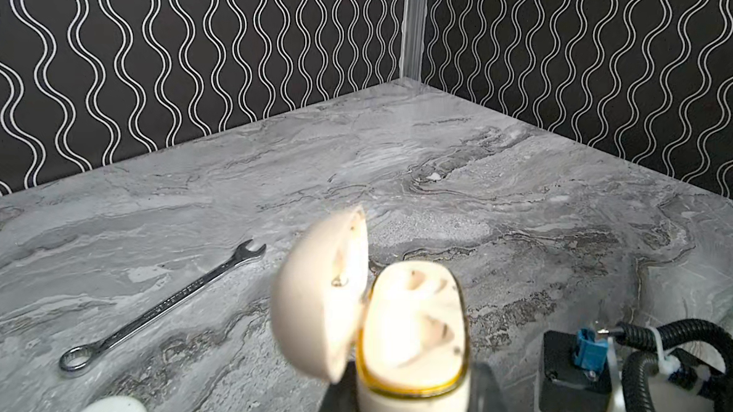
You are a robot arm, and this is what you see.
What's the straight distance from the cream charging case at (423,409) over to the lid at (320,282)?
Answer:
around 26 millimeters
